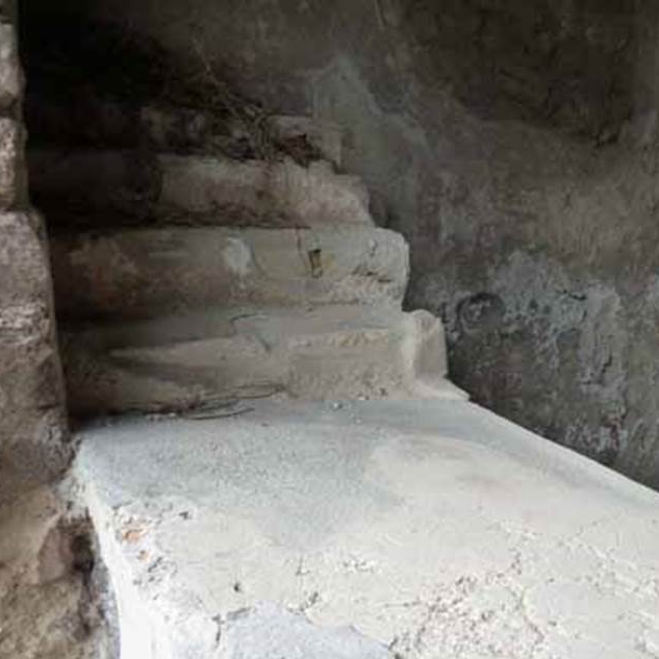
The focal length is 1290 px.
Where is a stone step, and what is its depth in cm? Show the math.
Pixel: (254, 360)
Endpoints: (66, 370), (446, 354)
Size in pixels = √((446 - 66)² + (370 - 354)²) = 380 px
Actual size ≈ 55.0 cm
Depth = focal length × actual size / size in pixels = 1290 × 55.0 / 380 = 186.7 cm
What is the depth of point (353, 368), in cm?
192.3
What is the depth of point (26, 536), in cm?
165.1
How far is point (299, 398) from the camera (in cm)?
188.2
